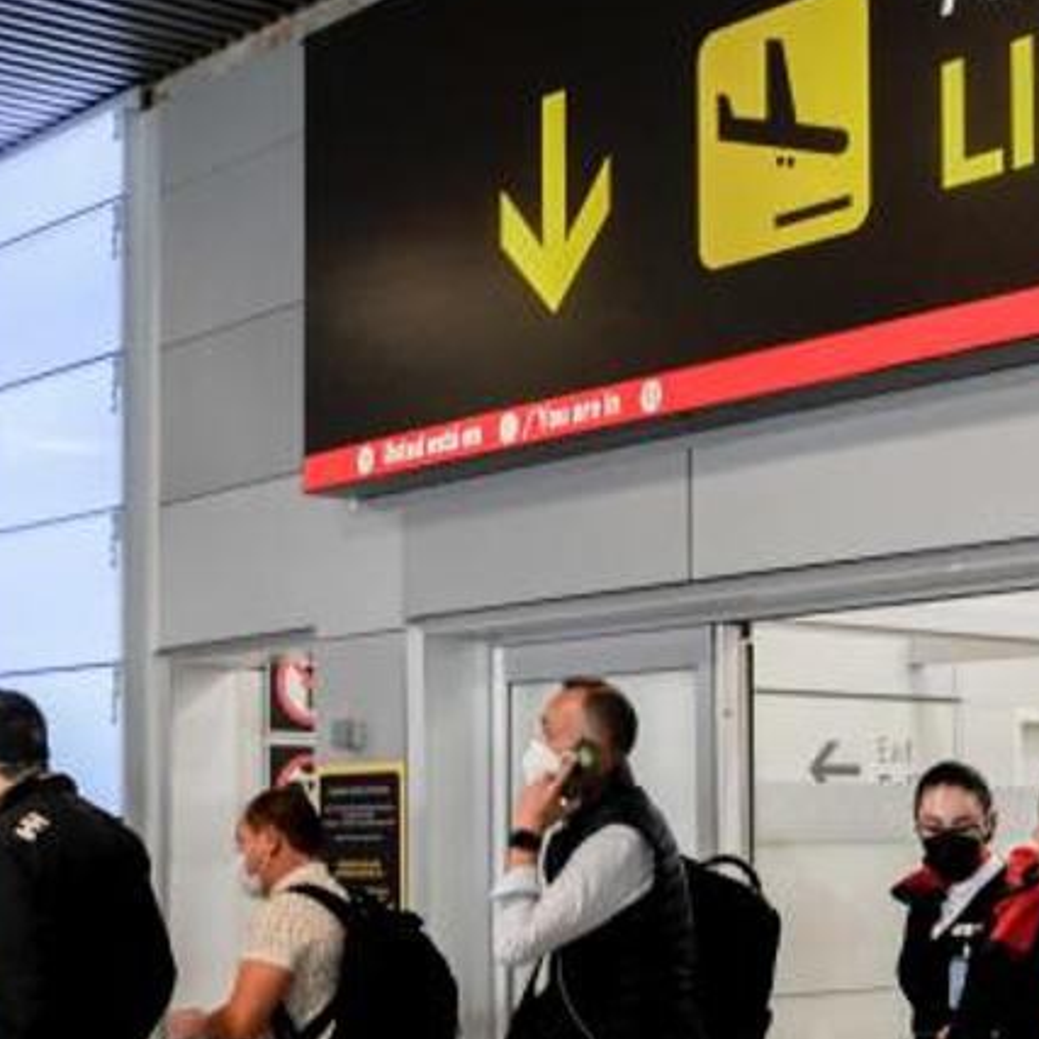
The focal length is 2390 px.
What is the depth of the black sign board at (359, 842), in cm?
598.8
